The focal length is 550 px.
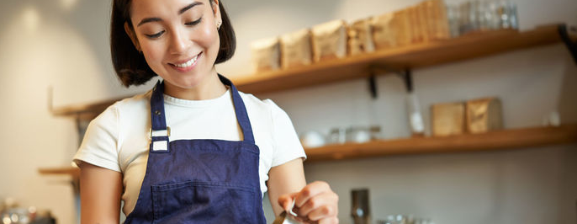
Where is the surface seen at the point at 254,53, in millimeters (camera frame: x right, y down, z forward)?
(-202, -347, 3233)

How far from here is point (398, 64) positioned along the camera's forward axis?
2801 mm

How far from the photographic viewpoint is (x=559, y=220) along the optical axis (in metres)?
2.47

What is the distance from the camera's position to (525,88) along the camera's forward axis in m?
2.56

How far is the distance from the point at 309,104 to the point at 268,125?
2.17m

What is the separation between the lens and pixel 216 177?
109cm

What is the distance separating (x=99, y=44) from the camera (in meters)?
4.47

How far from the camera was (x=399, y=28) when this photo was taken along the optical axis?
2.68 metres

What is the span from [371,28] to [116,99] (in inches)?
83.7

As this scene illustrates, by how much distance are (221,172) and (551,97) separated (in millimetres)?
1923

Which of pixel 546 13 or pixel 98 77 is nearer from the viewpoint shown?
pixel 546 13

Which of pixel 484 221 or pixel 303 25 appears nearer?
pixel 484 221

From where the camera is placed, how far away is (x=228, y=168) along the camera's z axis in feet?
3.65

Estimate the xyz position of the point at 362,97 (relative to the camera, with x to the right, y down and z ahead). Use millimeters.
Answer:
(421, -83, 3085)

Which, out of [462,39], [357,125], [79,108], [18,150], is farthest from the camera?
[18,150]

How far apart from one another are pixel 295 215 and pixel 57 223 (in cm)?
418

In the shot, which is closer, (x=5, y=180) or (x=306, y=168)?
(x=306, y=168)

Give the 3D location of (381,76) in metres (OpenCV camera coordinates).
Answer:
(0.51, -0.20, 3.01)

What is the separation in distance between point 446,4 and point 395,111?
64 centimetres

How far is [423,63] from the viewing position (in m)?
2.80

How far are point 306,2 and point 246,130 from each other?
233 cm

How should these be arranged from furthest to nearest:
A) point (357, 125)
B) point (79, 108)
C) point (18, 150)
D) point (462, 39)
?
point (18, 150), point (79, 108), point (357, 125), point (462, 39)

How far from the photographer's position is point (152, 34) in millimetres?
1020
